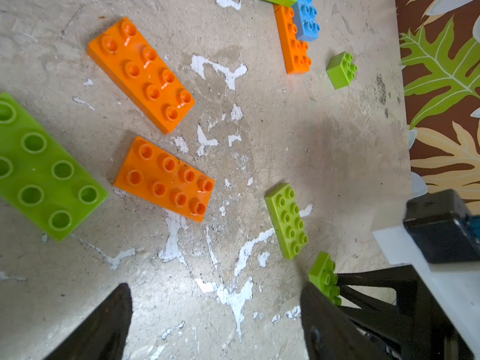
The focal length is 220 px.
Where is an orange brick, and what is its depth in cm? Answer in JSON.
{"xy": [120, 51], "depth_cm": 12.9}
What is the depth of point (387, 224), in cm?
14.5
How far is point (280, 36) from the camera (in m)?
0.24
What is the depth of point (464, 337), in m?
0.13
